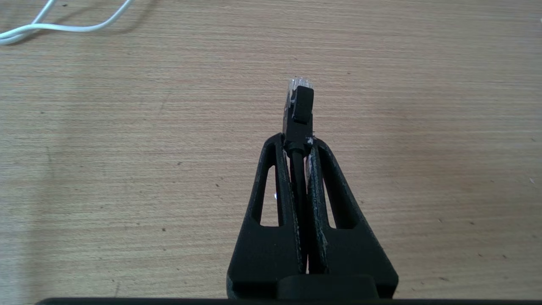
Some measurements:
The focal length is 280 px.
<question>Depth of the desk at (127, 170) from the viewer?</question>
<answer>158 mm</answer>
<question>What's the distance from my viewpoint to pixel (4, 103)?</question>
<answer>163 mm</answer>
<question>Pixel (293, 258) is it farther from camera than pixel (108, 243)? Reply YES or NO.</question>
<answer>NO</answer>
